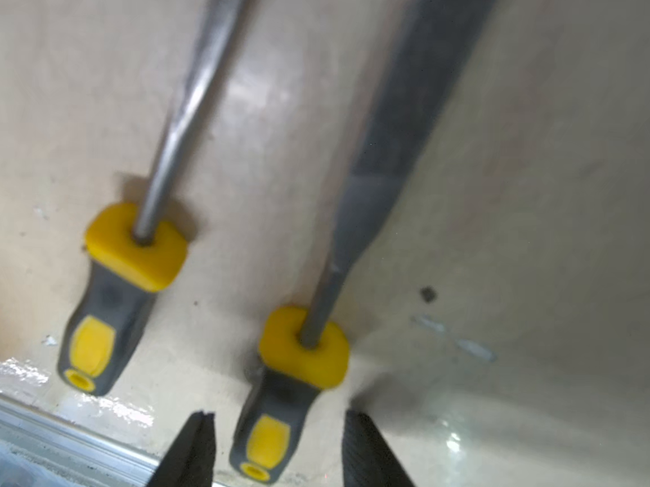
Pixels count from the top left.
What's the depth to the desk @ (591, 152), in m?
0.046 m
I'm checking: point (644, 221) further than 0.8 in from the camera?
Yes
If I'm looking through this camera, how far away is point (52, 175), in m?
0.068 m
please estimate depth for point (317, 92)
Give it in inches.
1.9 in
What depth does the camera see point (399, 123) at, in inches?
1.7 in
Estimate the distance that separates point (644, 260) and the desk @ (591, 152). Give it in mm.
18 mm
